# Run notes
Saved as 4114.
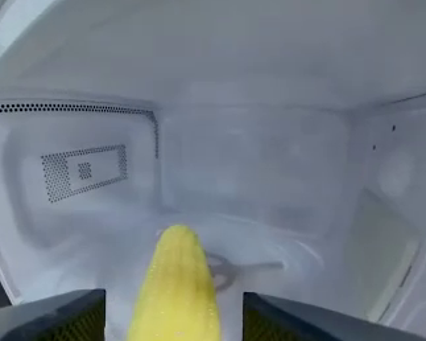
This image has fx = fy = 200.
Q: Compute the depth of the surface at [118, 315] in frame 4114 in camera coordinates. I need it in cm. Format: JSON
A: {"answer_cm": 12.0}
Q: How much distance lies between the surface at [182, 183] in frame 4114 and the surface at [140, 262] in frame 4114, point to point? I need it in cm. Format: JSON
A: {"answer_cm": 17.6}
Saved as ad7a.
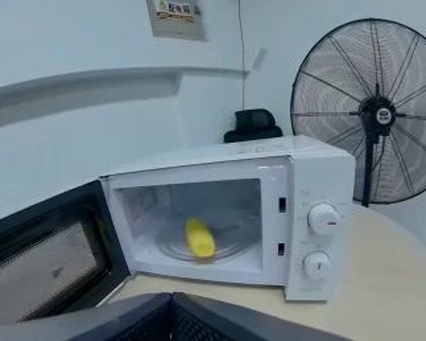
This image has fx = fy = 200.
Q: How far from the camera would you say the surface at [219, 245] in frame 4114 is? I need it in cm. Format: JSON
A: {"answer_cm": 24.2}
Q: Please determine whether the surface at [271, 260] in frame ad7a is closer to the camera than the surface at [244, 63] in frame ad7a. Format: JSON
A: {"answer": true}
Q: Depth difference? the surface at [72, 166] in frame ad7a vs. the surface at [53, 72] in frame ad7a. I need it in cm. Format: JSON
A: {"answer_cm": 20.0}
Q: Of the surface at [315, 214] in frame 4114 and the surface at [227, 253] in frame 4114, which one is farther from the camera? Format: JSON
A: {"answer": "surface at [315, 214] in frame 4114"}
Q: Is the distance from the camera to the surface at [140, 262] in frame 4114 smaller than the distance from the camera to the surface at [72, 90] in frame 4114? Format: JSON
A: {"answer": false}
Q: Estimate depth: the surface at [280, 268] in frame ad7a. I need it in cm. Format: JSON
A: {"answer_cm": 32.2}
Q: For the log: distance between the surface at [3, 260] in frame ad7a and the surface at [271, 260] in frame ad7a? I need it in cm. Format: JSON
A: {"answer_cm": 43.4}
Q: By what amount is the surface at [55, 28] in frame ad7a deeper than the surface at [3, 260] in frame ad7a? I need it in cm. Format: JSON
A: {"answer_cm": 56.0}
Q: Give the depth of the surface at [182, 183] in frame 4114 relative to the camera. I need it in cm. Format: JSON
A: {"answer_cm": 34.8}
